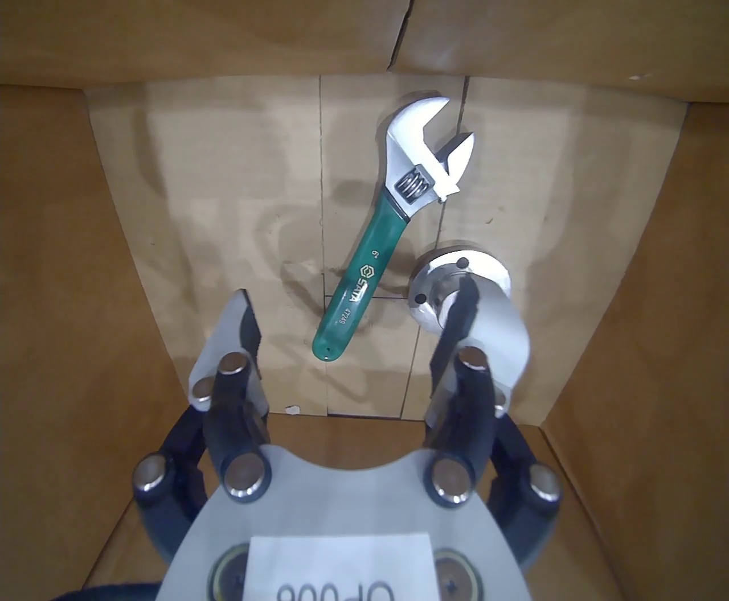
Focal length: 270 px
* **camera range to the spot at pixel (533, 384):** 193 mm.
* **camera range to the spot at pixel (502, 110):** 114 mm.
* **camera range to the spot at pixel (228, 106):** 121 mm.
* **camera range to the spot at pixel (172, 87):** 118 mm.
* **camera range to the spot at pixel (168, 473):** 68 mm.
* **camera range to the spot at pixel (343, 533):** 50 mm.
